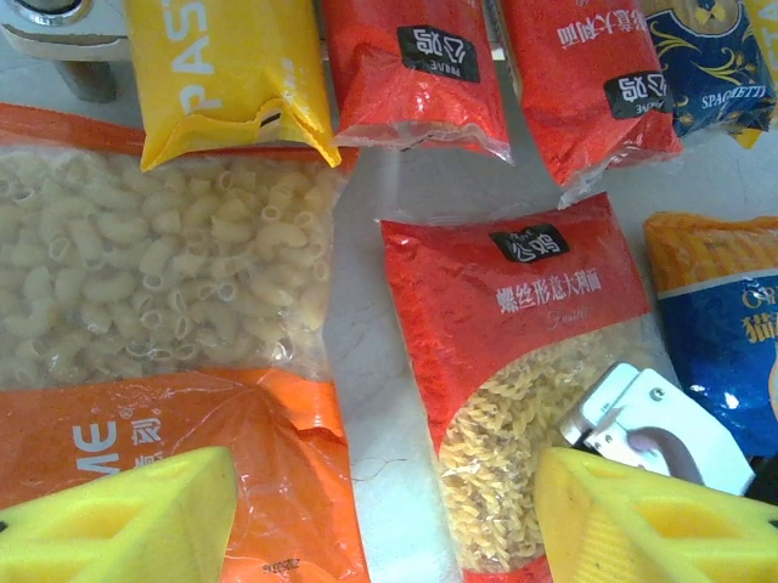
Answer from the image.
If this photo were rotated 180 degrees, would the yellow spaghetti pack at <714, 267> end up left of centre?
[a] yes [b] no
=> [a]
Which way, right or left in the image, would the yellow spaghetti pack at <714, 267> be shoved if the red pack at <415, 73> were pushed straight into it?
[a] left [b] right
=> [b]
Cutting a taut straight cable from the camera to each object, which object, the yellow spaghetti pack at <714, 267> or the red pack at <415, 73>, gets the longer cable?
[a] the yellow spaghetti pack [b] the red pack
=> [a]
